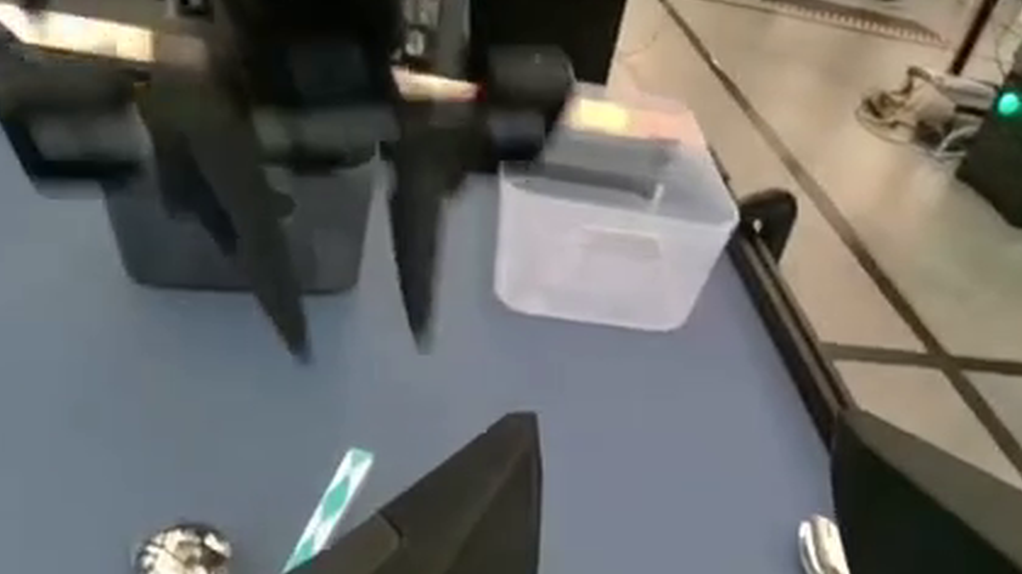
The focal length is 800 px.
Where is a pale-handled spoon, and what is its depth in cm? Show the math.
Pixel: (183, 555)
Opposite edges: (139, 548), (230, 564)
Span in pixels = sqrt((230 - 139)^2 + (564 - 548)^2) = 92 px
Real span: about 3.5 cm
Depth = focal length * real span / span in pixels = 800 * 3.5 / 92 = 30.4 cm
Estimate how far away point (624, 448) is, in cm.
41.2
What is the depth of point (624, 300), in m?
0.48
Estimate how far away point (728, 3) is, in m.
4.88
